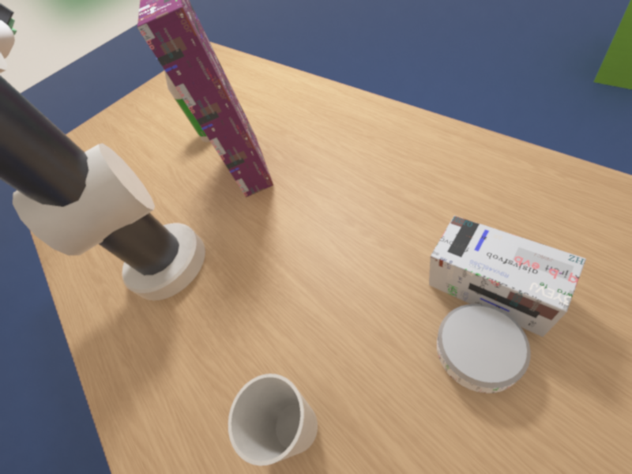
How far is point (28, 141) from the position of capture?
0.311 metres

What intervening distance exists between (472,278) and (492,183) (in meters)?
0.206

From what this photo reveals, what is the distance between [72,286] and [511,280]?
0.683 meters

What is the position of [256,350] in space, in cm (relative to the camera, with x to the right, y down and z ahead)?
(-7.8, 14.8, 42.1)

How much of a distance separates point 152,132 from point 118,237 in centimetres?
51.4

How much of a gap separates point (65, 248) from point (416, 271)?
0.436 metres

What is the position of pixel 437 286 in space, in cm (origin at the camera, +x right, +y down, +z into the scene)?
(15.1, 6.1, 40.0)

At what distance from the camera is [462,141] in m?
0.537

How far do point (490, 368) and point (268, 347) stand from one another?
25.6 cm

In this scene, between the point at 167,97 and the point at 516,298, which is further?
the point at 167,97

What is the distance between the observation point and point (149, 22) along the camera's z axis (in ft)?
1.197

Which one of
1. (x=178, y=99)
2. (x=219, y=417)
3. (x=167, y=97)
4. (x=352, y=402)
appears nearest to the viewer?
(x=352, y=402)

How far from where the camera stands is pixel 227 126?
483 millimetres

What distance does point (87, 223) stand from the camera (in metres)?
0.379

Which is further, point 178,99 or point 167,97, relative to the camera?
point 167,97

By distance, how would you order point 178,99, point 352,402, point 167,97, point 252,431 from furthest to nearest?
point 167,97 > point 178,99 > point 352,402 > point 252,431

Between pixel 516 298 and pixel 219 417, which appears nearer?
pixel 516 298

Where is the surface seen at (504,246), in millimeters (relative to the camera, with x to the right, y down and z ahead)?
(198, 10, 338)

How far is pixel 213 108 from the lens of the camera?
1.501 ft

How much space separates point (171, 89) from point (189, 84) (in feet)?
0.849

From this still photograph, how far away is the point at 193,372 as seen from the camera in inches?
16.74

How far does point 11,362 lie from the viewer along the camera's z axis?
1.399 meters

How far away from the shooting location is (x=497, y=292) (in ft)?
1.090
